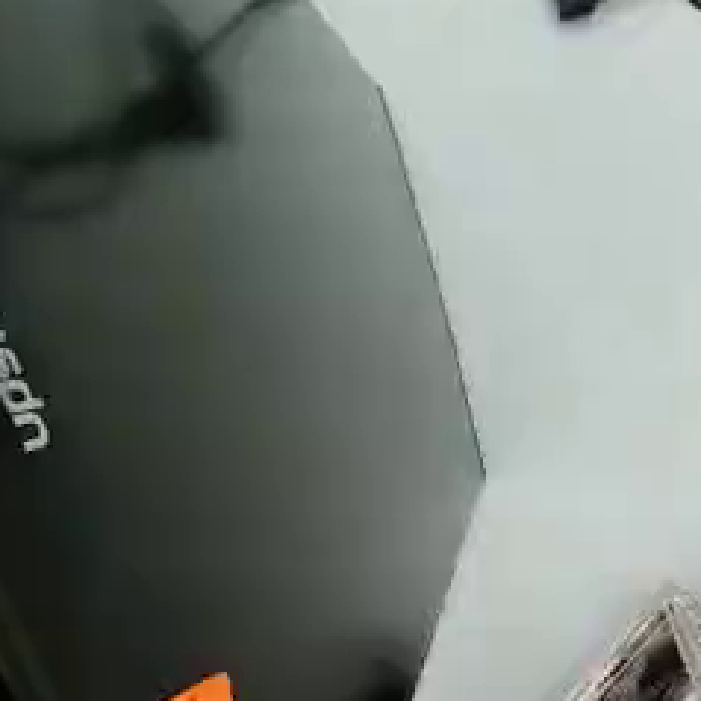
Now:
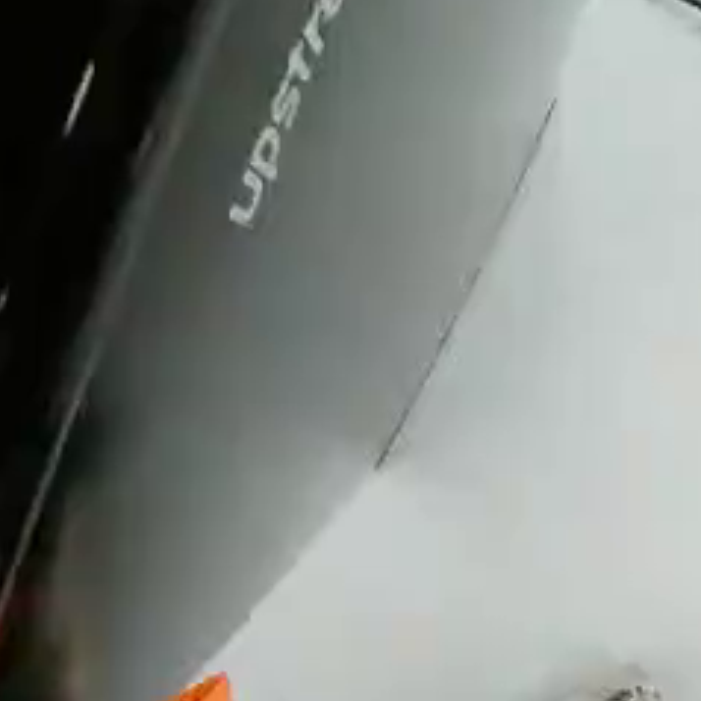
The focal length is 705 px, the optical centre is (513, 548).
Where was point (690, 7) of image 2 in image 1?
out of view
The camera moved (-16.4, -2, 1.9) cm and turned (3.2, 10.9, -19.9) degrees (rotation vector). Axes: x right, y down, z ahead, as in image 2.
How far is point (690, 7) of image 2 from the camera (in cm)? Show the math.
Same point in image 1: out of view, so can't triangulate
Depth ≈ 76.1 cm
